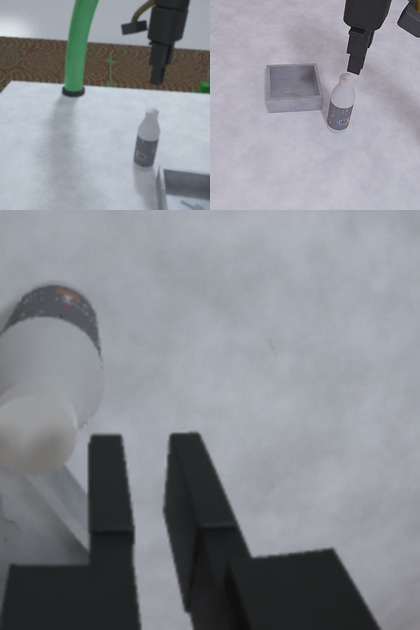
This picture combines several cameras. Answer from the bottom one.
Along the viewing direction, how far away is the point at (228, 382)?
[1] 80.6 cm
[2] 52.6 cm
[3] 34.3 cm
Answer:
3
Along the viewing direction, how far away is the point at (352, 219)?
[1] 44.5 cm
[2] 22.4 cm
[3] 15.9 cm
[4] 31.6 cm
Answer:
4
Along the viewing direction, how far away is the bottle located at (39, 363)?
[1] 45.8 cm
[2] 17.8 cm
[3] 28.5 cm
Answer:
2
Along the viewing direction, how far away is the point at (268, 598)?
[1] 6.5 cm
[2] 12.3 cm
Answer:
1
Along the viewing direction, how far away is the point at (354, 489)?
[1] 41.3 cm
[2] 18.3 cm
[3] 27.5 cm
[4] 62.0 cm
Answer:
1
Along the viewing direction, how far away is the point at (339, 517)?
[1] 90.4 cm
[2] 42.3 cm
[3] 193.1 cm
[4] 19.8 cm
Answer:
2
